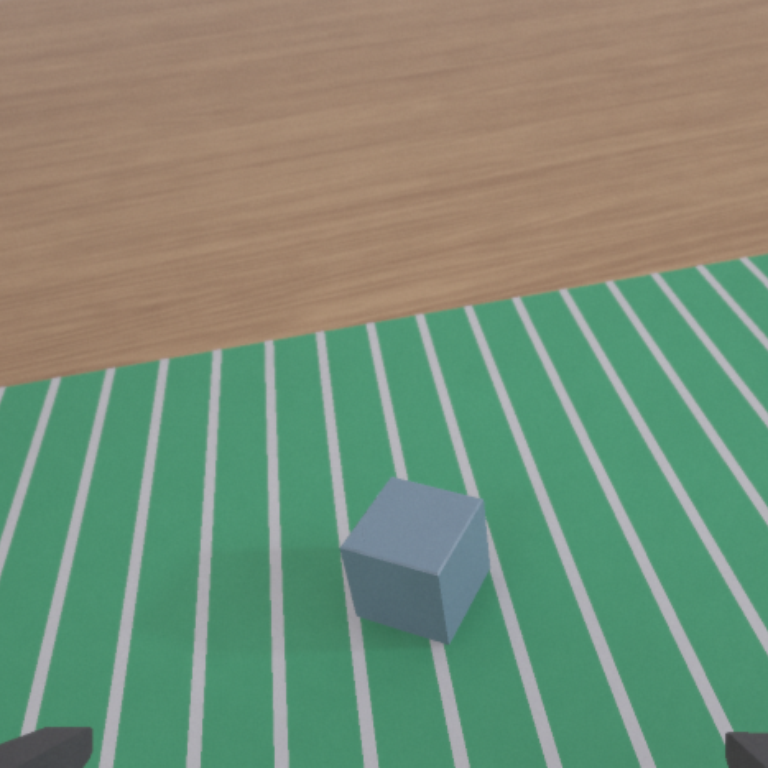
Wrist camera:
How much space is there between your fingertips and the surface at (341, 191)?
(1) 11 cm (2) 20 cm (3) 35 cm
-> (3) 35 cm
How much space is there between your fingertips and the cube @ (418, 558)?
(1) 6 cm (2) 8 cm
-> (2) 8 cm
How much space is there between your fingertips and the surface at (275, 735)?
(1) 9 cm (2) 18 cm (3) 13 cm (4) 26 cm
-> (1) 9 cm
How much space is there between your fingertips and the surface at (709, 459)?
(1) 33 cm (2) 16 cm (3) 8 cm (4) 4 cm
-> (2) 16 cm
